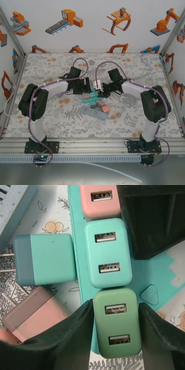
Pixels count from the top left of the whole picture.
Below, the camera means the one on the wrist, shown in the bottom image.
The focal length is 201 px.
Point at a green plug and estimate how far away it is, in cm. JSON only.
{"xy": [116, 322], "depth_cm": 11.7}
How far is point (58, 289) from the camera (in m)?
0.186
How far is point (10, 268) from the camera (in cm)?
17.8
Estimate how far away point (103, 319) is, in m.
0.116
